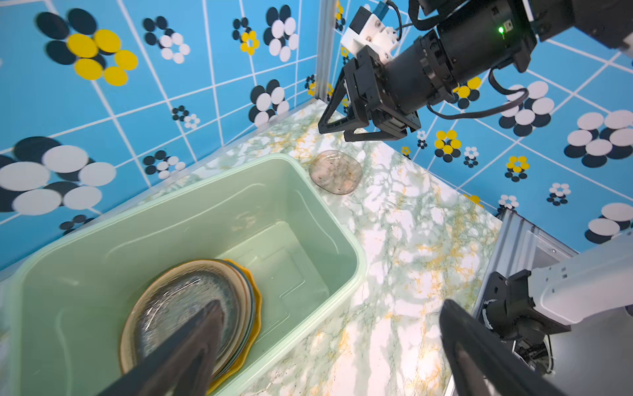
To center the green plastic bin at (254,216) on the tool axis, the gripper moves 153 millimetres to the left and 174 millimetres down.
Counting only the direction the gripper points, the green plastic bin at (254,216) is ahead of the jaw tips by 325 millimetres.
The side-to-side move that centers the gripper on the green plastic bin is 153 millimetres to the left.
